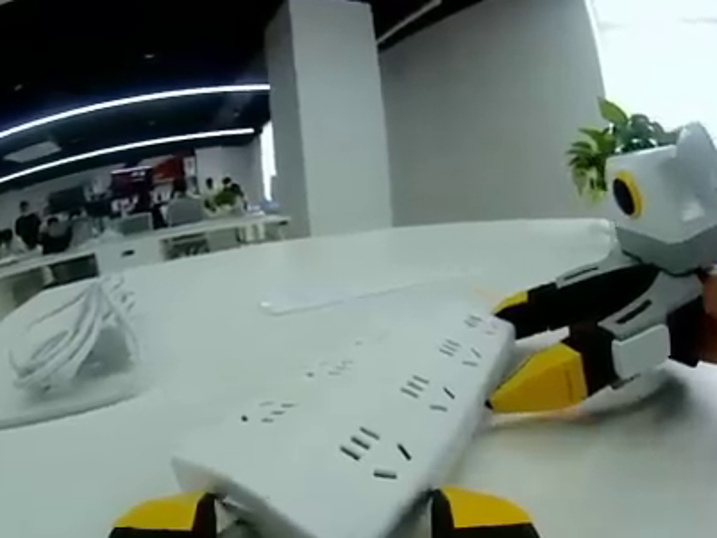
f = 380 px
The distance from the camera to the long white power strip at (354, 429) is 5 inches.
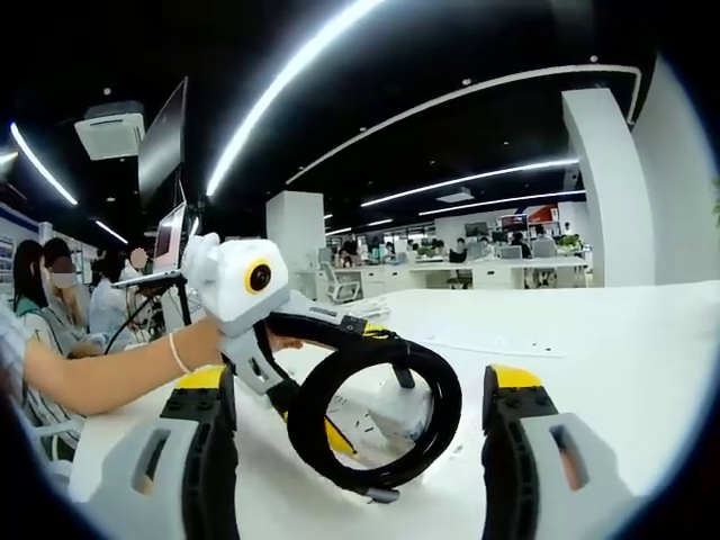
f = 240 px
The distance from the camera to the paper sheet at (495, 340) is 15 inches.
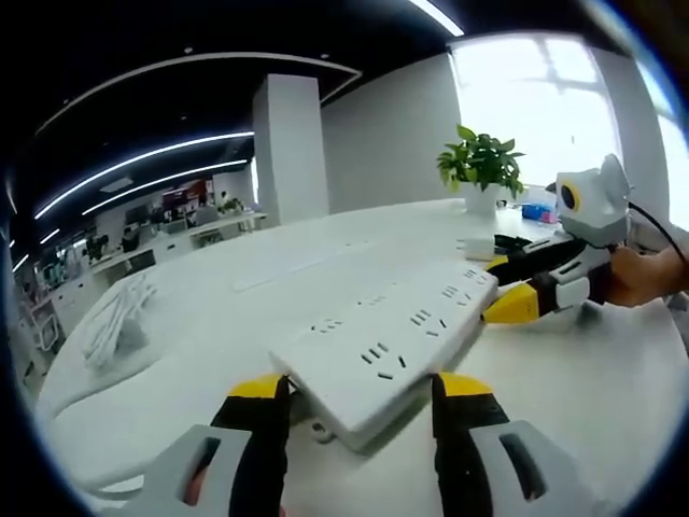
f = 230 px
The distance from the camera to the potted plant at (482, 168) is 26 inches.
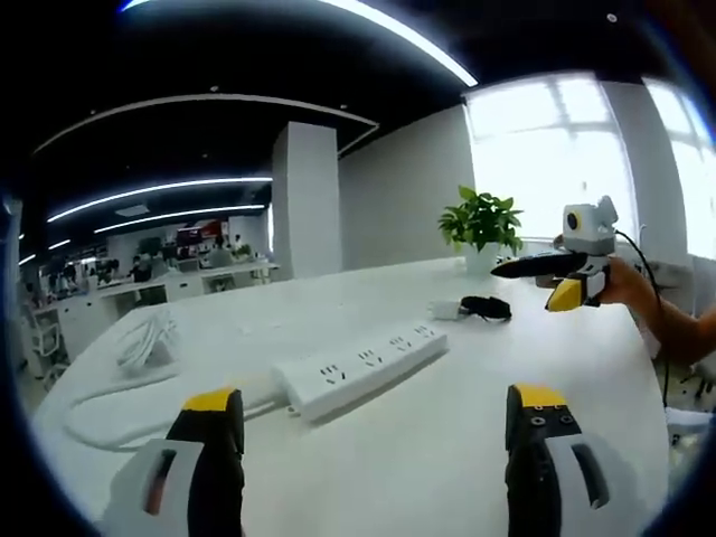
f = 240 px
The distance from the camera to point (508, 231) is 32 inches.
